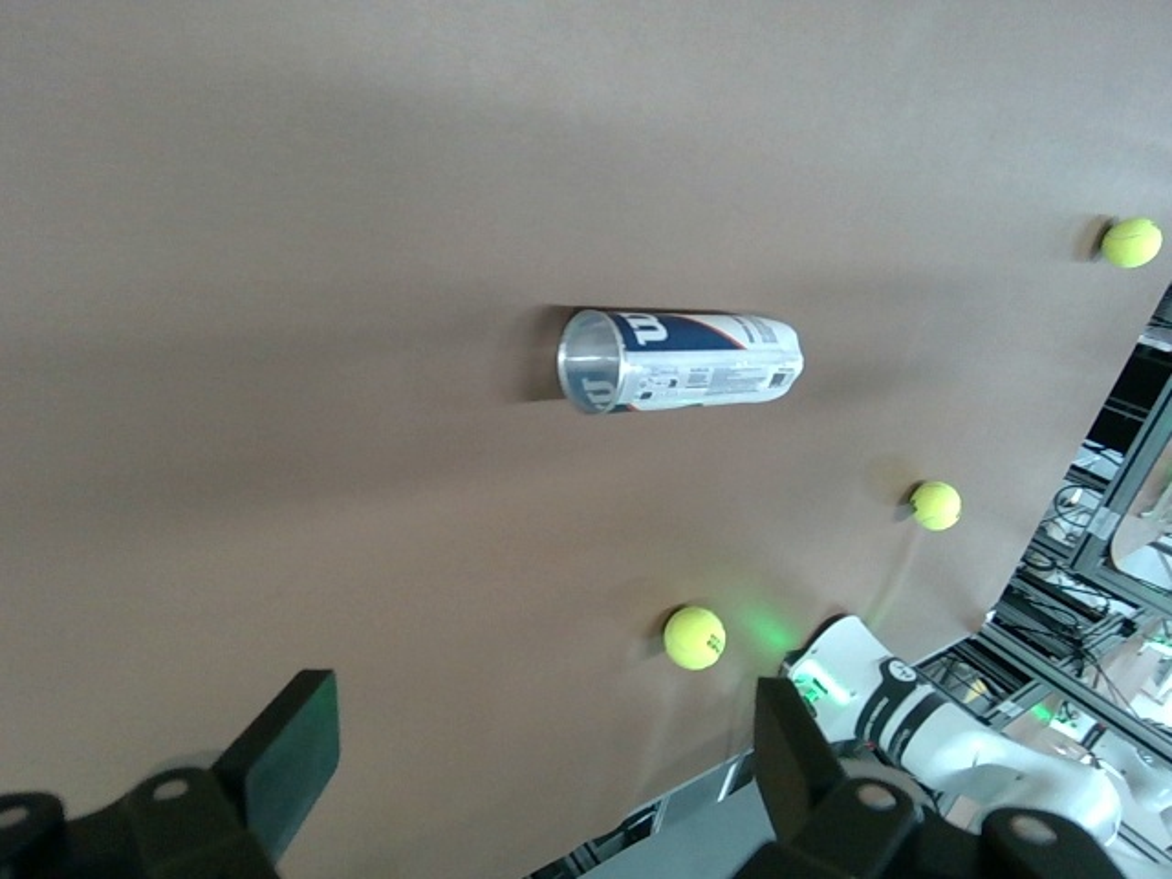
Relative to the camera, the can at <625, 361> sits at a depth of 49.2 cm.
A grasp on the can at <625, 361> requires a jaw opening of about 7.0 cm.
